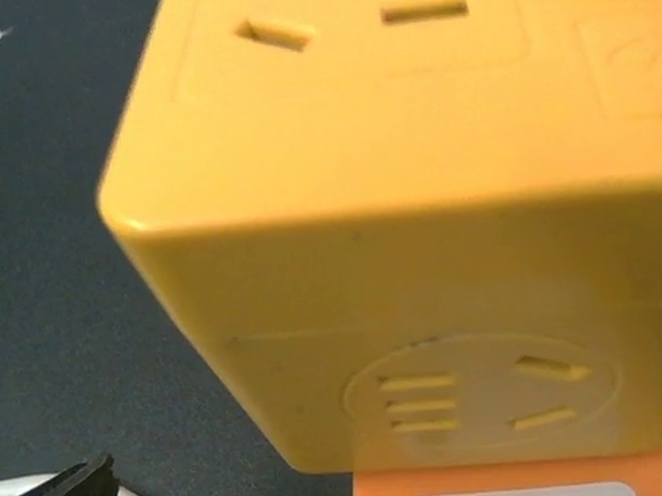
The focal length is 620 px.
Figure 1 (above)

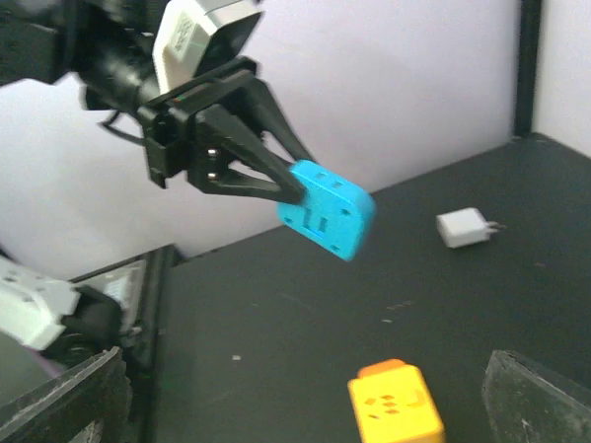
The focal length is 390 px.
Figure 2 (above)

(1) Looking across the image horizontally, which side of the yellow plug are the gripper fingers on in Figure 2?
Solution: left
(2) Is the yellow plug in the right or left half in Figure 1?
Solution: right
